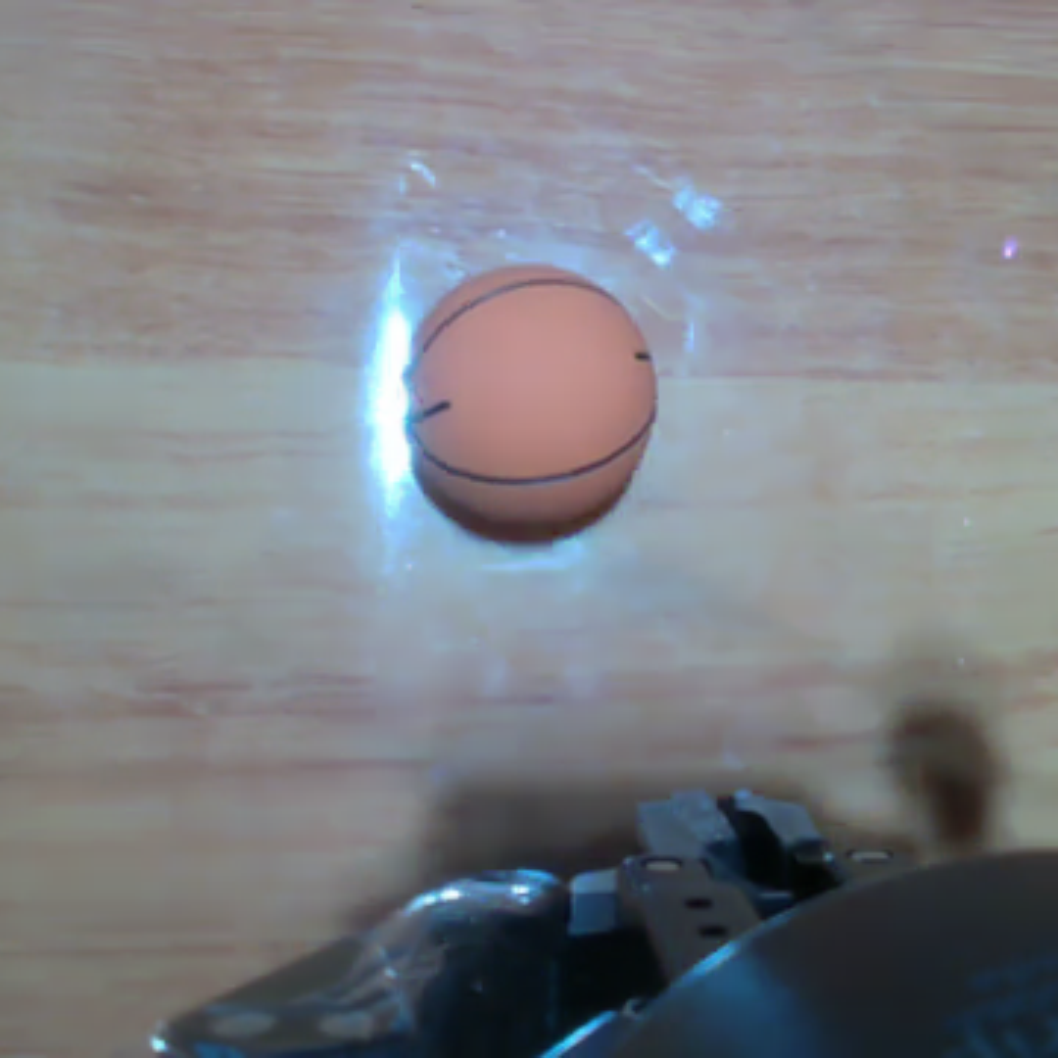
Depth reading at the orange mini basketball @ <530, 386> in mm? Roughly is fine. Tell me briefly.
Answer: Somewhere near 275 mm.
